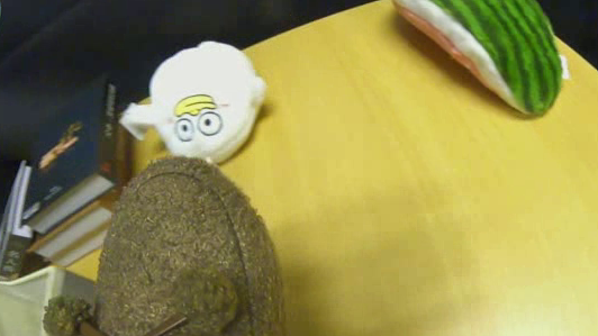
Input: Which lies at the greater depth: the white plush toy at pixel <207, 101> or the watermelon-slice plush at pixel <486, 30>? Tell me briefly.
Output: The white plush toy is further away.
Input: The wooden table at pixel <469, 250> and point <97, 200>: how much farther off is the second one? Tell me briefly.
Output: Around 4.4 inches deeper.
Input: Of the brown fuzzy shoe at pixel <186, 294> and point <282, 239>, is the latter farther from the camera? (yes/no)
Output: Yes.
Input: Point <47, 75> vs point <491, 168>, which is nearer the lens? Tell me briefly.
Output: Point <491, 168> is closest.
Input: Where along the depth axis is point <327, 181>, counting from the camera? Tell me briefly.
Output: Depth: 16.1 inches.
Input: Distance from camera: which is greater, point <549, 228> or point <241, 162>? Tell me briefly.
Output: Point <241, 162>.
